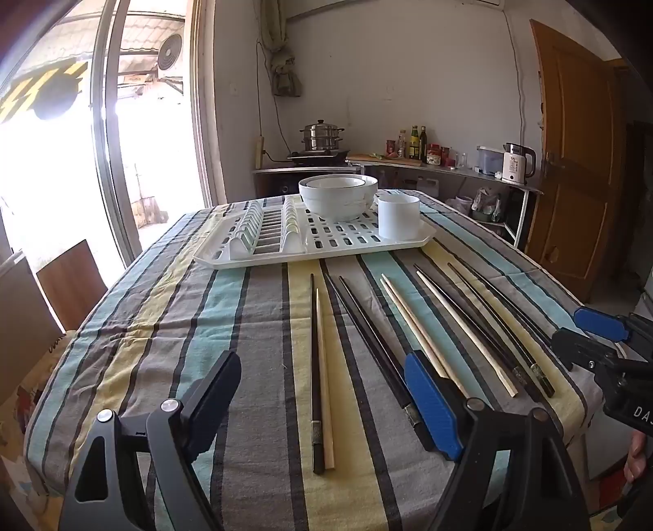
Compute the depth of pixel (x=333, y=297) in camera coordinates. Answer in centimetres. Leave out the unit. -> 27.9
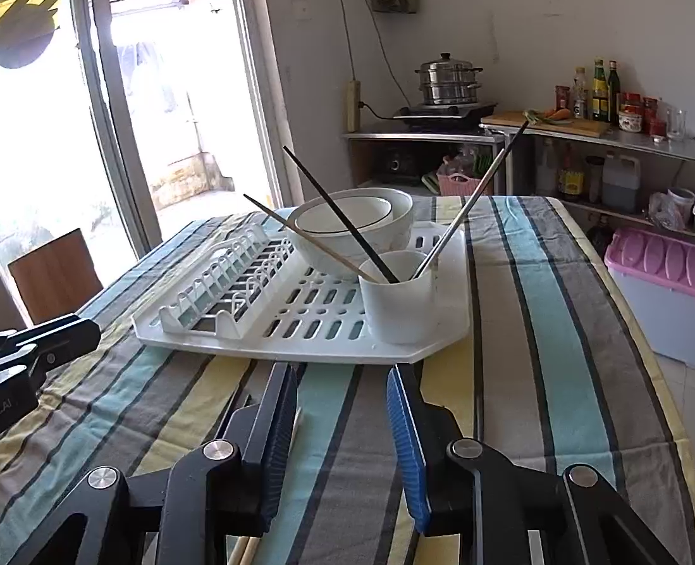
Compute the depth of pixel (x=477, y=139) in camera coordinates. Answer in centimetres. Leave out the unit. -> 123.8
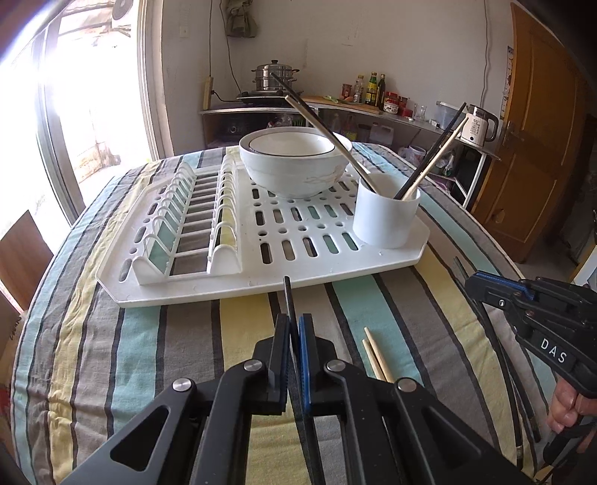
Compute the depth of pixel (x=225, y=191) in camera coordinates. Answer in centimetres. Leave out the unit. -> 30.7
